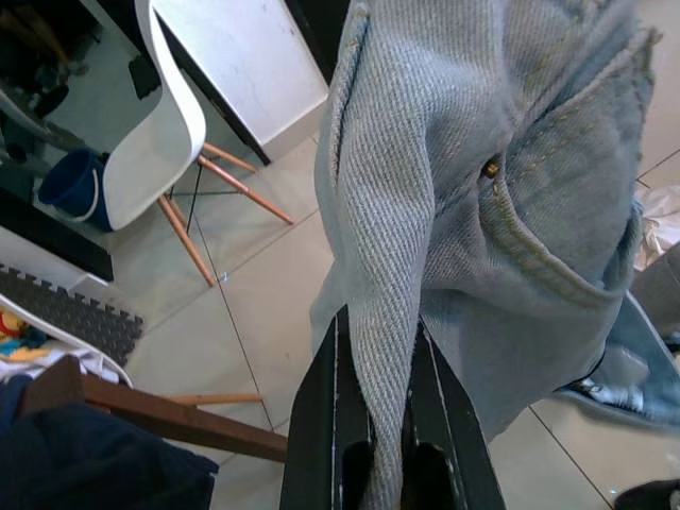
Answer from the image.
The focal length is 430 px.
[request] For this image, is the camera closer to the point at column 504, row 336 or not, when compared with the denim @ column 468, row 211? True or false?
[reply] False
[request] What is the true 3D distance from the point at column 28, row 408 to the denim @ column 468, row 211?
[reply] 60.3 cm
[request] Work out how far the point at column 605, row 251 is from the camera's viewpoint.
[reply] 13.2 cm
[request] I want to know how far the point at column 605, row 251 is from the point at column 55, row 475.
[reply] 50.1 cm
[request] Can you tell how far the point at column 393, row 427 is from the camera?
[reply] 6.8 cm
